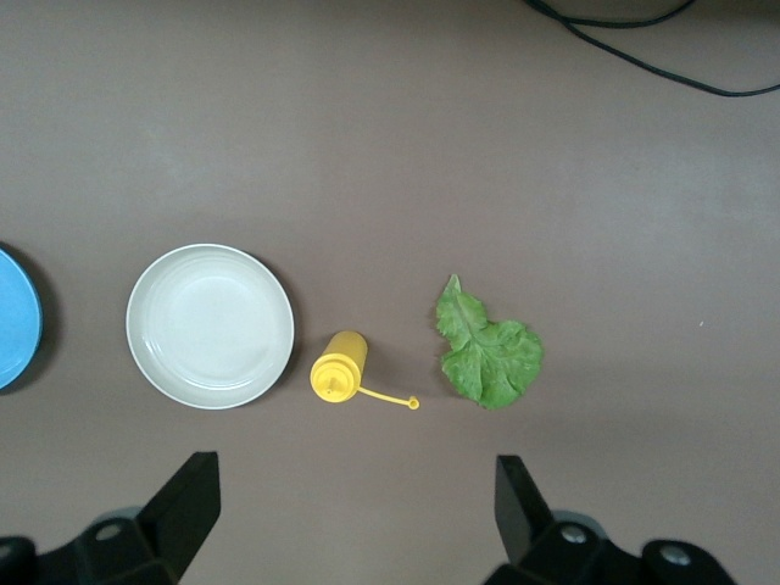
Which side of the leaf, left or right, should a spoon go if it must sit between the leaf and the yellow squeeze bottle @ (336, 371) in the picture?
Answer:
left
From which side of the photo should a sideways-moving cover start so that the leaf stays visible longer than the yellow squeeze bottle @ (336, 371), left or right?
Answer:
left
